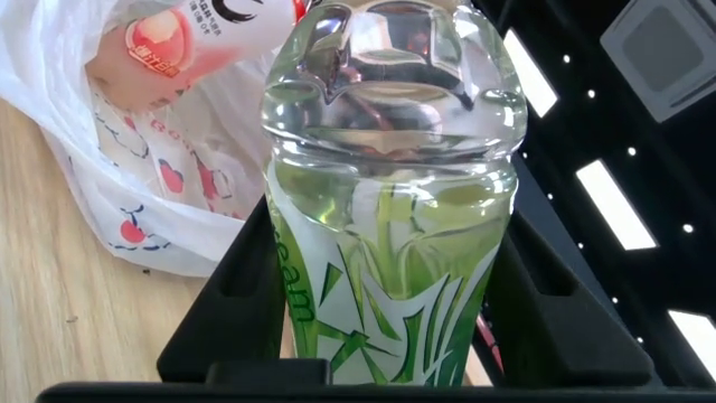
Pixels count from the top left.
Operator: distance from camera to point (x=99, y=318)?
[1] 117 millimetres
[2] 197 millimetres
[3] 70 millimetres
[4] 330 millimetres
Robot: 2
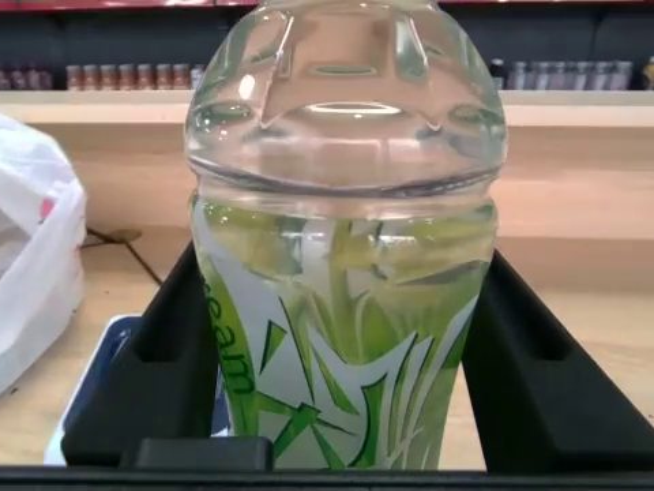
Operator: distance from camera to point (x=151, y=168)?
[1] 146 millimetres
[2] 366 millimetres
[3] 581 millimetres
[4] 231 millimetres
Robot: 3
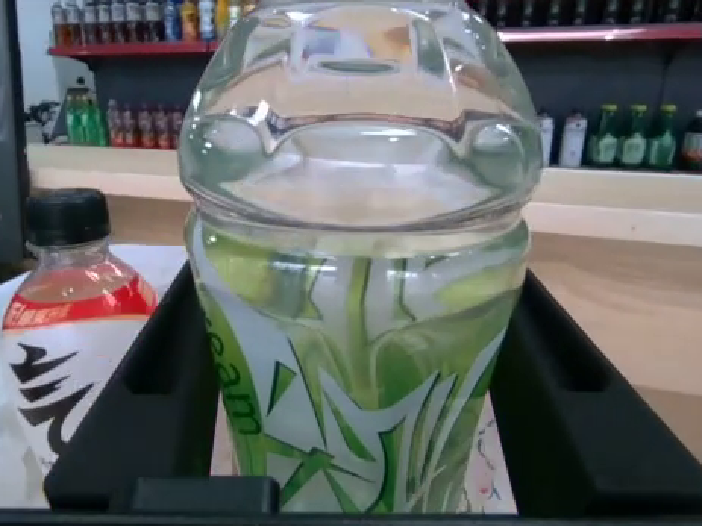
Operator: distance from camera to the pink bottle at pixel (x=73, y=332)?
[1] 179 millimetres
[2] 260 millimetres
Robot: 1
